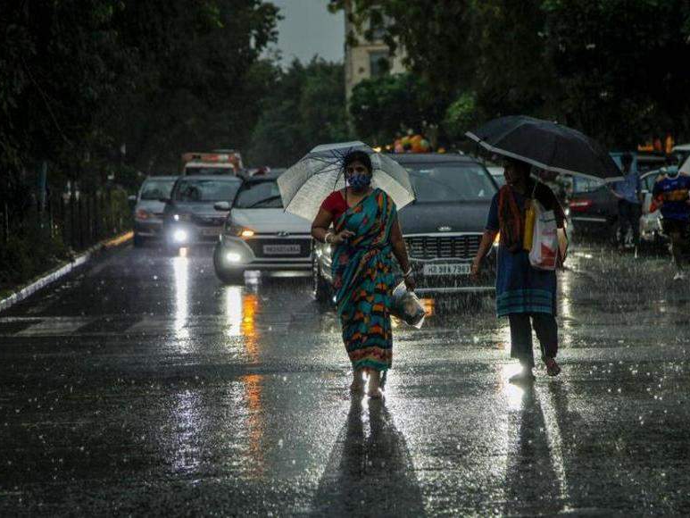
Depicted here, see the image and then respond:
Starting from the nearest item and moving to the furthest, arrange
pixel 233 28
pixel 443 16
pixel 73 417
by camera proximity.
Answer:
pixel 73 417
pixel 443 16
pixel 233 28

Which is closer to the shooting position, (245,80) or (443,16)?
(443,16)

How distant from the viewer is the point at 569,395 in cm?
945

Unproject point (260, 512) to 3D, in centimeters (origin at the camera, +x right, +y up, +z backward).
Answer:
(-37, -111, -595)

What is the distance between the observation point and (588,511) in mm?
5911

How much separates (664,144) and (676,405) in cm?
4199

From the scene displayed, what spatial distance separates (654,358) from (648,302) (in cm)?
558

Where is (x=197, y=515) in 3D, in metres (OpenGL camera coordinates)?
(-0.64, -1.11, -5.86)

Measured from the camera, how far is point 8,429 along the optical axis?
27.4 feet

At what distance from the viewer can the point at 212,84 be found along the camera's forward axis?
50.8 m

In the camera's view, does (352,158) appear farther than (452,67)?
No

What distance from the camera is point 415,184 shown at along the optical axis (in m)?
18.5

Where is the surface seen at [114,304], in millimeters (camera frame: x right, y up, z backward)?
(-3145, -628, -18428)

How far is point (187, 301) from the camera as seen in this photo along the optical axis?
1861cm

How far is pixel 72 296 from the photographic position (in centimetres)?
2020

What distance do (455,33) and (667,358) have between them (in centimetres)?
1842

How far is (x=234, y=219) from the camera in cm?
2173

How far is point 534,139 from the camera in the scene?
31.9ft

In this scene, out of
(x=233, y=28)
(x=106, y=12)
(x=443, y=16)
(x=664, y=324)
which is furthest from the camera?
(x=233, y=28)

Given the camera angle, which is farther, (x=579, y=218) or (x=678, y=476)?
(x=579, y=218)

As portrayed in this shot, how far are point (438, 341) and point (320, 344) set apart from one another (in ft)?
3.74

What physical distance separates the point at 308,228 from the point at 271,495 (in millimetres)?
14979

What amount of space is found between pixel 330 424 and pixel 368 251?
1.51 meters
